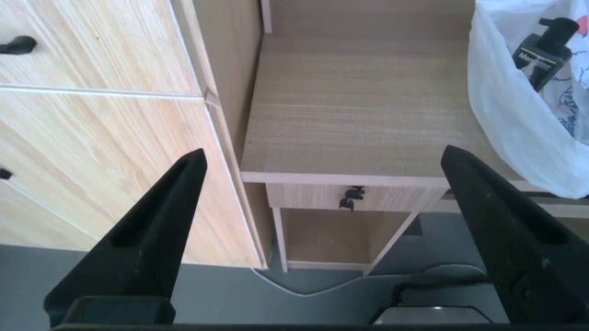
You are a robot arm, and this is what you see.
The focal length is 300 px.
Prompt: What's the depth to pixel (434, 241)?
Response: 1117 millimeters

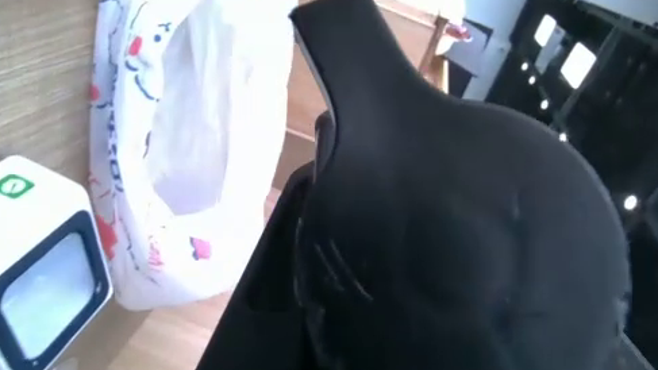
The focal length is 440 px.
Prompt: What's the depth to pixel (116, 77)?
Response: 318 millimeters

